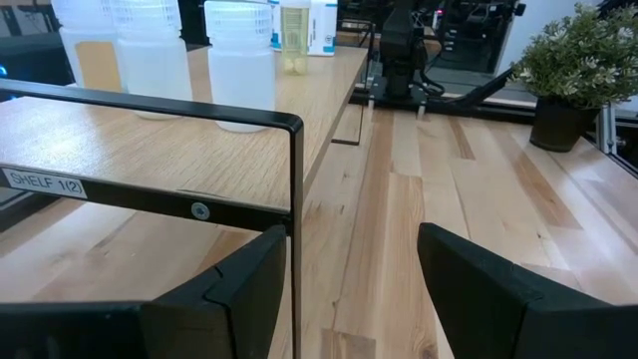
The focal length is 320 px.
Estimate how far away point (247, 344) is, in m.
0.07
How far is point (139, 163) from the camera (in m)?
0.14
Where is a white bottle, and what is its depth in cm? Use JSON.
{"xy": [237, 20], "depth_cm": 14.4}
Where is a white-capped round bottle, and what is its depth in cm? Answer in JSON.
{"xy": [87, 30], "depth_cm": 18.2}
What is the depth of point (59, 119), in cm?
17.5
